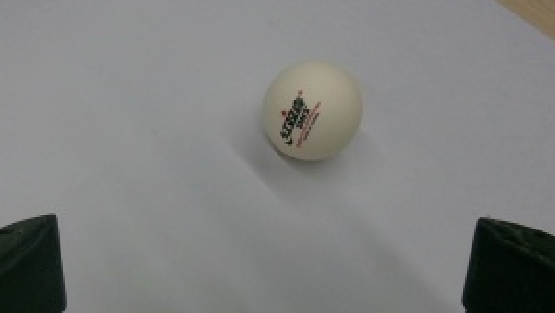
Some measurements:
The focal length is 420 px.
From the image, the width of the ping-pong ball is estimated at 37 mm.
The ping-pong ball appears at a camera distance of 152 mm.
